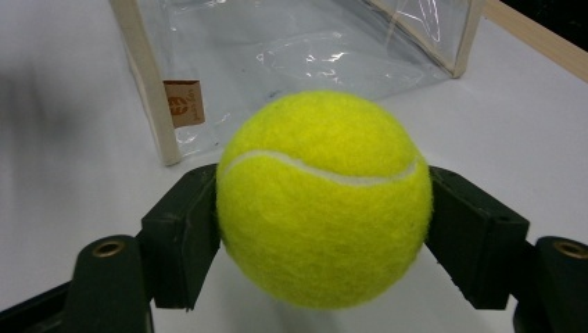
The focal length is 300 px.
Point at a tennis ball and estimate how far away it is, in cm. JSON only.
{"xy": [325, 200], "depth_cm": 6.8}
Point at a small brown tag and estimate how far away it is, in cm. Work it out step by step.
Location: (182, 90)
Endpoints: (170, 104), (201, 99)
Apparent size = sqrt((201 - 170)^2 + (104 - 99)^2) = 31 px
Actual size ≈ 1.6 cm
Depth = focal length * actual size / apparent size = 300 * 1.6 / 31 = 15.5 cm
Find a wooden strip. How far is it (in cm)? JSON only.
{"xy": [566, 54], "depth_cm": 32.9}
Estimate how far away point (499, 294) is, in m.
0.071
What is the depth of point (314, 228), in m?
0.069
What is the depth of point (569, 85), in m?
0.262
